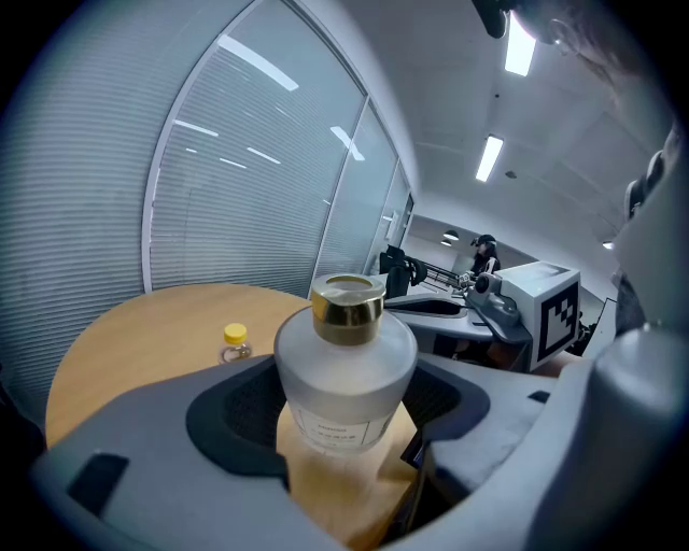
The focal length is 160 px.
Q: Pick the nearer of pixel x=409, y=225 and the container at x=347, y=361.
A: The container at x=347, y=361
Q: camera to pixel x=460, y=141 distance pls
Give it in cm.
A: 201.4 centimeters
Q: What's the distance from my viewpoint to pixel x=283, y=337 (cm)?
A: 8.5 centimeters
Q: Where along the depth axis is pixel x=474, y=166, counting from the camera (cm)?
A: 241.8 centimeters
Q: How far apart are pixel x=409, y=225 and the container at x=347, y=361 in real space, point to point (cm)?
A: 441.8 centimeters
